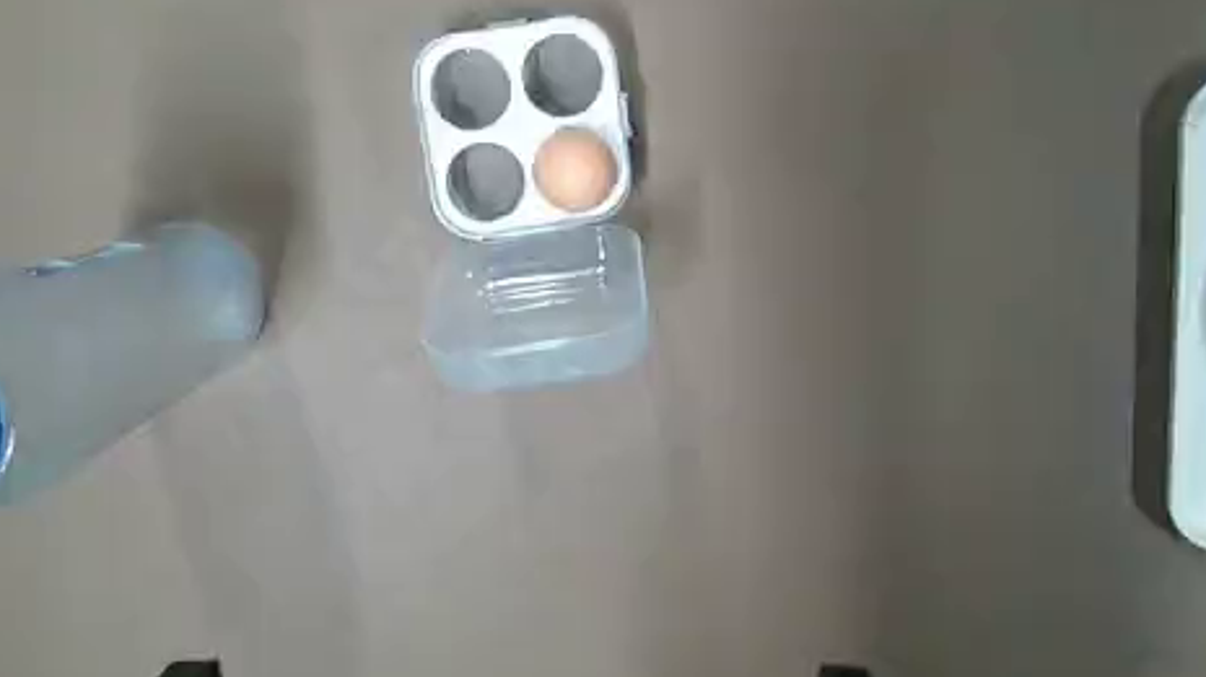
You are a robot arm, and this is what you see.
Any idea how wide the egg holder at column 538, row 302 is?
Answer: Probably around 10.1 cm.
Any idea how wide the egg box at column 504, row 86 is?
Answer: Probably around 10.4 cm.
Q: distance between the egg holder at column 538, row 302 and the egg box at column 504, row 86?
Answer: 11.2 cm or so.
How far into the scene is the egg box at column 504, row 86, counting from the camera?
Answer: It's 51.6 cm away.
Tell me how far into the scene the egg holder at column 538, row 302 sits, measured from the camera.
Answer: Its depth is about 52.5 cm.
